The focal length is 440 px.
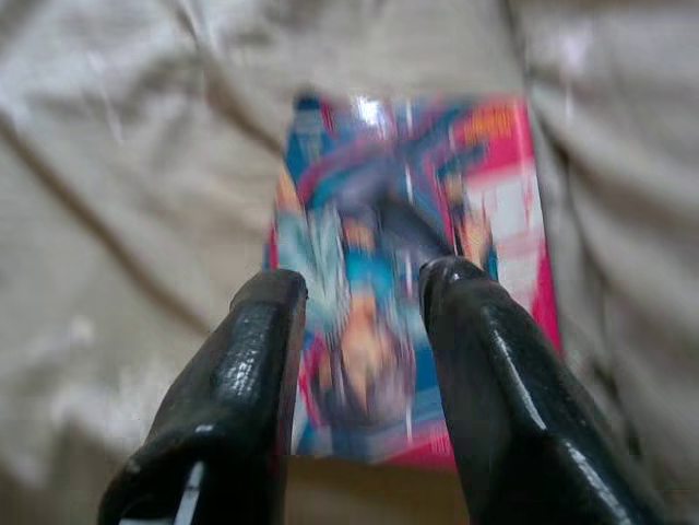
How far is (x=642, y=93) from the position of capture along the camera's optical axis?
0.207 m

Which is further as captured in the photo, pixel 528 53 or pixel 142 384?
pixel 528 53

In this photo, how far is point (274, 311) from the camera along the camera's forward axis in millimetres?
72

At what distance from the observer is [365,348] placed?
0.224 meters

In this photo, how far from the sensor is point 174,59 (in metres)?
0.325

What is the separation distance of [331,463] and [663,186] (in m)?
0.195

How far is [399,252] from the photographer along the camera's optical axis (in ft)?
0.811

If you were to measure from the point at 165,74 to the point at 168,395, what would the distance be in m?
0.320

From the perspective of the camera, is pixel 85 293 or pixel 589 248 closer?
pixel 589 248

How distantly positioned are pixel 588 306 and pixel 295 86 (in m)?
0.238

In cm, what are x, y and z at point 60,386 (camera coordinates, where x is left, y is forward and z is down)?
(14.6, 22.3, 6.5)

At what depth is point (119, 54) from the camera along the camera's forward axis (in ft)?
1.093

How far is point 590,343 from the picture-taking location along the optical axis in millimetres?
212

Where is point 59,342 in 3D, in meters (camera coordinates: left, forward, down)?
(0.154, 0.235, 0.045)

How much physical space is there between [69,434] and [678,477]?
266 mm

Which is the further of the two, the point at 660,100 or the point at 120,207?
the point at 120,207

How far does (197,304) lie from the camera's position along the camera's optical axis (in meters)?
0.242

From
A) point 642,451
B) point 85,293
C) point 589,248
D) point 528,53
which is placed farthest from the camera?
point 528,53

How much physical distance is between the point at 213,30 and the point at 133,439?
288 millimetres

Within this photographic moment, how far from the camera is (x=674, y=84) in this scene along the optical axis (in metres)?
0.196

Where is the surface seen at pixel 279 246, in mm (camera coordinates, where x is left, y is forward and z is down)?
(39, 254, -7)

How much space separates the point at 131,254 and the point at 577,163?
10.16 inches

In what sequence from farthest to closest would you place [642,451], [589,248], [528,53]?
[528,53] → [589,248] → [642,451]
